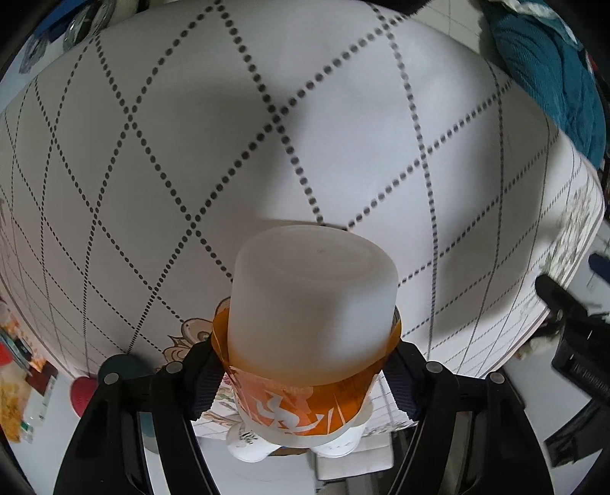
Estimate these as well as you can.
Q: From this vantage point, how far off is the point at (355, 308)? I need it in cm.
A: 7
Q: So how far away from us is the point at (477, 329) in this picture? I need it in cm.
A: 20
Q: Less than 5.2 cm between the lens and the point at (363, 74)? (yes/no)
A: no
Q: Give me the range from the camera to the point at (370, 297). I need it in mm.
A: 77
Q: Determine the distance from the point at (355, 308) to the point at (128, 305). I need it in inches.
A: 7
